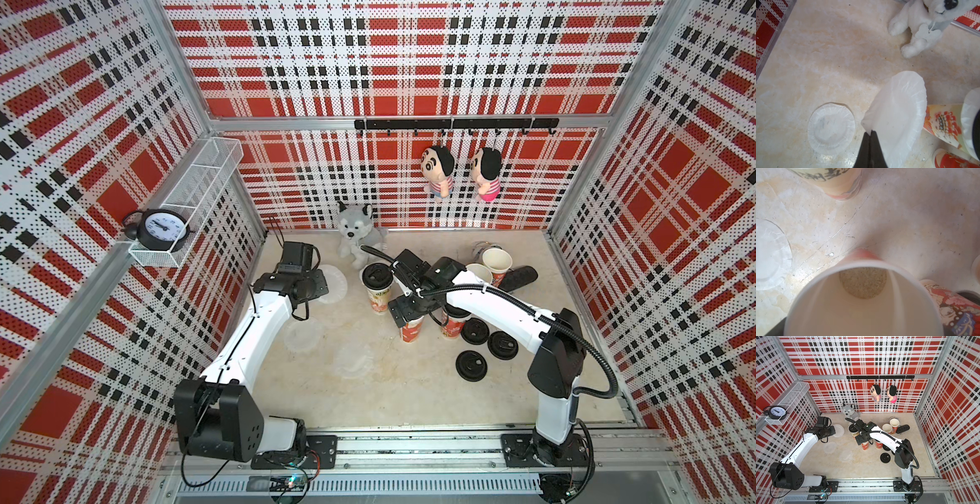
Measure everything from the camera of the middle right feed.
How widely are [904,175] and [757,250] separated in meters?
0.278

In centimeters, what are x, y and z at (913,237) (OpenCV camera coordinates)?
(7.7, -2.4, 24.0)

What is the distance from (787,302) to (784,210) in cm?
15.4

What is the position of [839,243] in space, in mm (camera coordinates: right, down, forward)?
(-50, -15, 233)

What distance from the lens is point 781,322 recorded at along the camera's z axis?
8.3 cm

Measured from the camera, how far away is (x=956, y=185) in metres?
0.233

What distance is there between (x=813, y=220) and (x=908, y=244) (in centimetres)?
16.9

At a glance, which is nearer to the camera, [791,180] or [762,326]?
[791,180]

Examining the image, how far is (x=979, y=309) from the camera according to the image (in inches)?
5.58

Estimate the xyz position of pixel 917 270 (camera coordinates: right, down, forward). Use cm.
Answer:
(8.6, 3.1, 24.9)

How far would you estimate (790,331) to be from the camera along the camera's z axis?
0.251ft

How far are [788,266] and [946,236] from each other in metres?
0.280

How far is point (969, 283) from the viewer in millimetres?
258

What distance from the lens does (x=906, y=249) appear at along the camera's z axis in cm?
24.2

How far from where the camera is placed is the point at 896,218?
234 mm

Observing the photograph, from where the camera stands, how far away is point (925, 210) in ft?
0.771

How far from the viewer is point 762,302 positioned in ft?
0.783

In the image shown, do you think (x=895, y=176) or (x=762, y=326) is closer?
(x=895, y=176)

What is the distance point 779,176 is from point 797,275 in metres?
0.159

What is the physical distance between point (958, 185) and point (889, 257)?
155 millimetres
